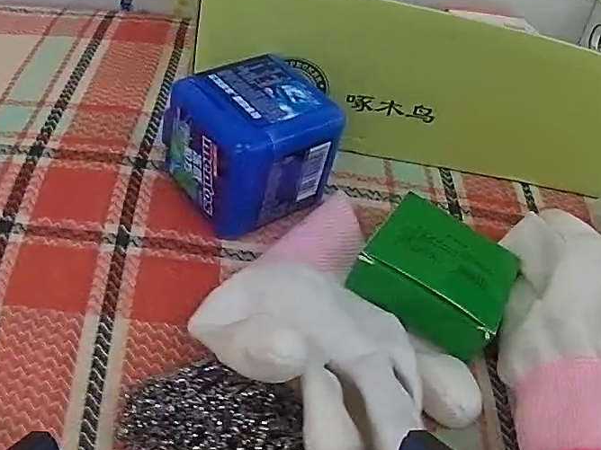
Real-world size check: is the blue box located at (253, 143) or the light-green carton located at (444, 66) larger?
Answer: the light-green carton
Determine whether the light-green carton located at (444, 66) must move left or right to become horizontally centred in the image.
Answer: left
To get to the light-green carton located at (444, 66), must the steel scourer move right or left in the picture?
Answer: right
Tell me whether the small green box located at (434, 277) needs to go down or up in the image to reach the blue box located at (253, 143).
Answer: up
